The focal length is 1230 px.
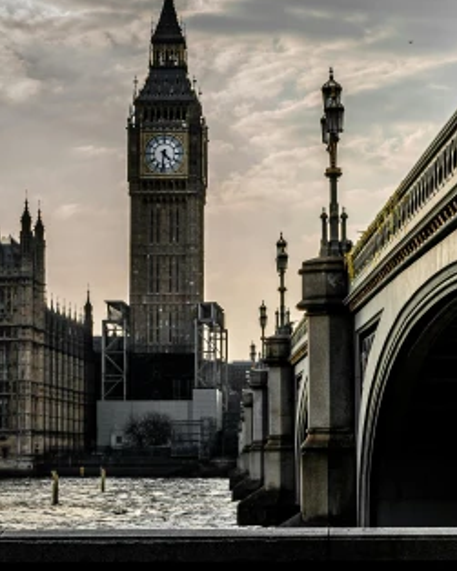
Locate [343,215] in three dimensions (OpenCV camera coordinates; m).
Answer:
(2.80, -1.69, 30.35)

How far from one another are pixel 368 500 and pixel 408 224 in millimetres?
7692

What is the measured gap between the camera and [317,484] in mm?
23371

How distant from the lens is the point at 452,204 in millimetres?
13376

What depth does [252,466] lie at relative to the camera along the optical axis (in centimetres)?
5721

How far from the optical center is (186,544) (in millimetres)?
5902

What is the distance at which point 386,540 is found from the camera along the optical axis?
19.2 ft

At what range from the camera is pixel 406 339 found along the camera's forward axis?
17590mm

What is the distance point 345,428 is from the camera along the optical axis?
2350 cm

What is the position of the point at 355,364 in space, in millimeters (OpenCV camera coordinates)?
(2428, 1511, 23436)

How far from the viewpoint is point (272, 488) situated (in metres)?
39.0

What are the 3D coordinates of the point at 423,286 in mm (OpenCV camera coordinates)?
(2427, 18, 15421)

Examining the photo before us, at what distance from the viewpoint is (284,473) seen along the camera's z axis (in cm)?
3850
